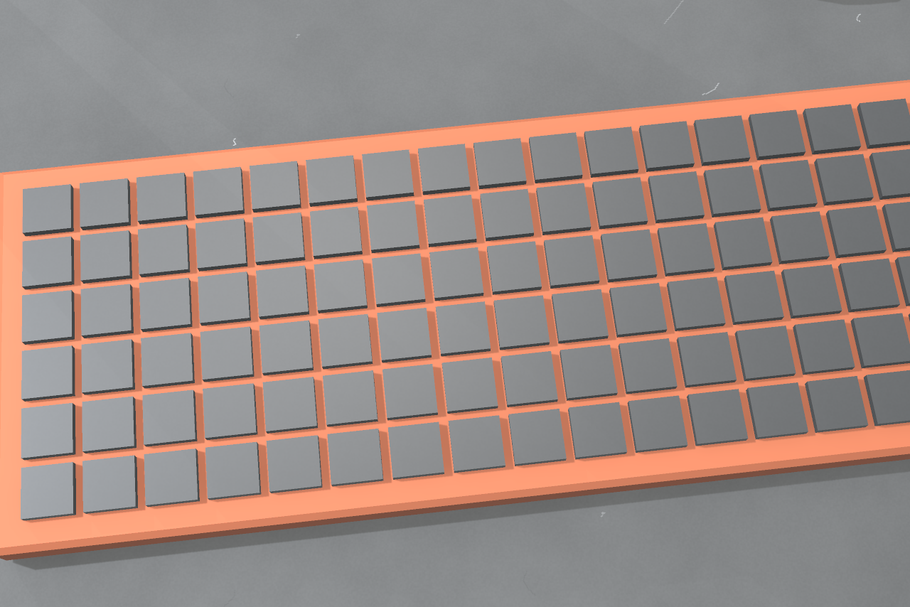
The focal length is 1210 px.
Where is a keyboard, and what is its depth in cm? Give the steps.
Position in the image: (453, 318)
Endpoints: (435, 128), (474, 507)
Span in pixels = √((474 - 435)² + (507 - 128)²) = 381 px
Real span ≈ 13.0 cm
Depth = focal length × real span / span in pixels = 1210 × 13.0 / 381 = 41.3 cm
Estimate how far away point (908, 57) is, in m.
0.441
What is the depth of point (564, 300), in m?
0.393
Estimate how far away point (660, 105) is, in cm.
42.1
